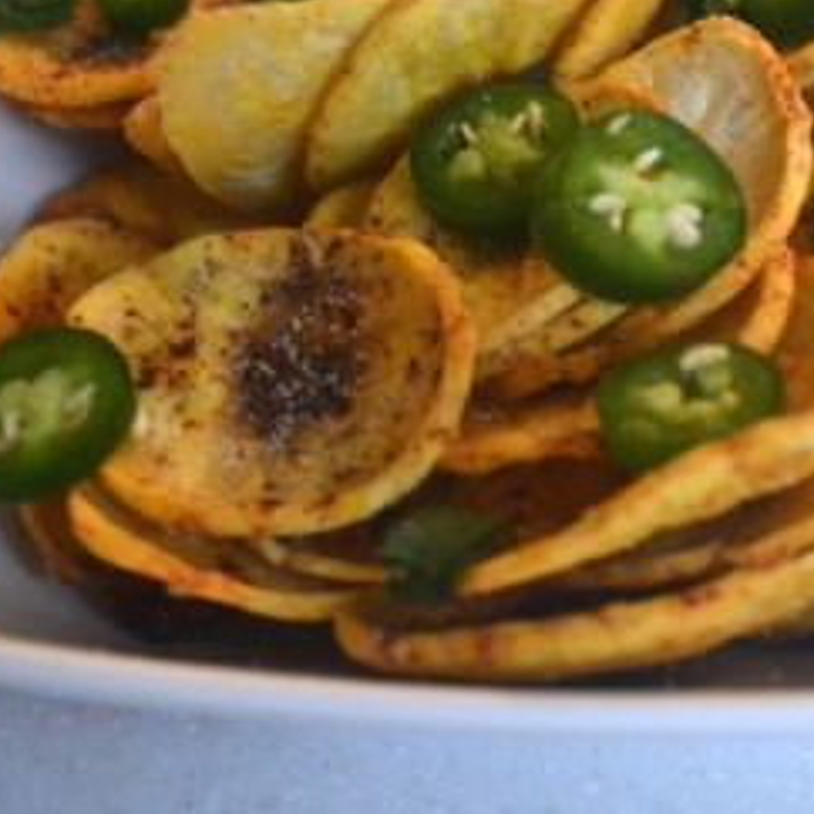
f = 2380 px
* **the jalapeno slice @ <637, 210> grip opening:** 2.4 cm
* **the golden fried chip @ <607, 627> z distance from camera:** 24.2 cm
